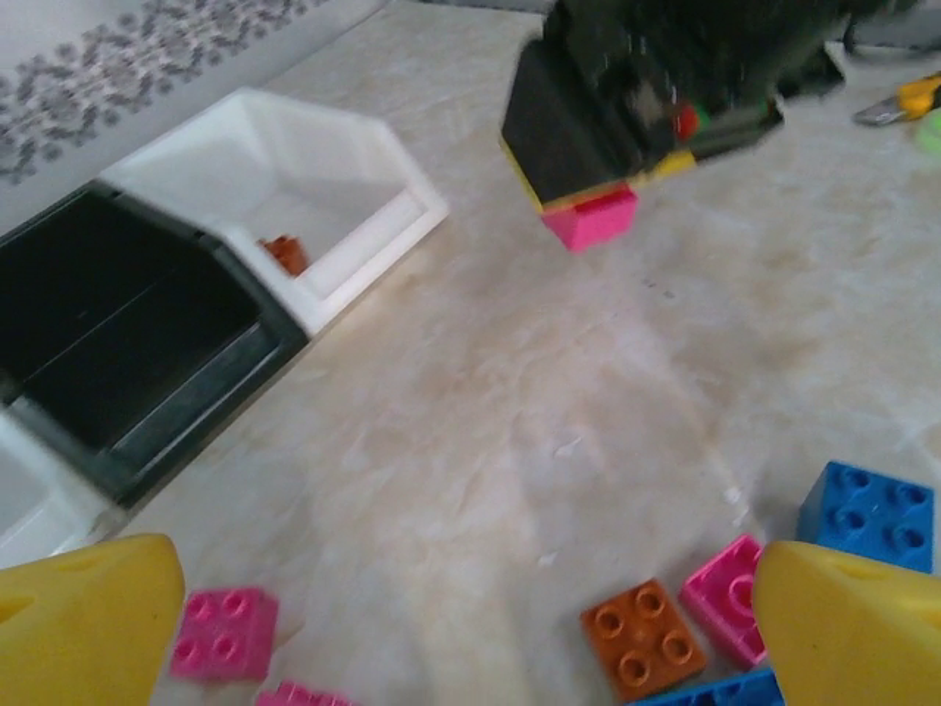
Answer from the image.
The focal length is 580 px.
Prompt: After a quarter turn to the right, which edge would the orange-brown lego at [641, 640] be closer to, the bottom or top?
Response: Bottom.

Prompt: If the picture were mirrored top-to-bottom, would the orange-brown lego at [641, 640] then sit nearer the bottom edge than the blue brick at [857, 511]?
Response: No.

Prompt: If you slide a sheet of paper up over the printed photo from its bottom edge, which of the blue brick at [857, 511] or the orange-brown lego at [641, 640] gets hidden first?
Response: The orange-brown lego.

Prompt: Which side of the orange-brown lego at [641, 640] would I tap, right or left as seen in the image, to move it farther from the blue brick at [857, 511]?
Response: Right.

